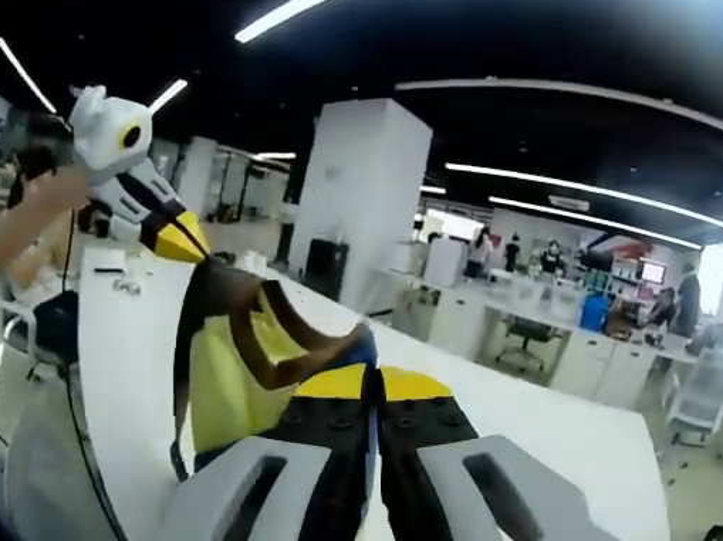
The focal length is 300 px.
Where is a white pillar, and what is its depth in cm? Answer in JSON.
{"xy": [370, 149], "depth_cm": 311.0}
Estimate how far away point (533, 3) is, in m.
1.363
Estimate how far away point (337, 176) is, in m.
3.314
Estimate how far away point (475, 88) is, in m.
2.695
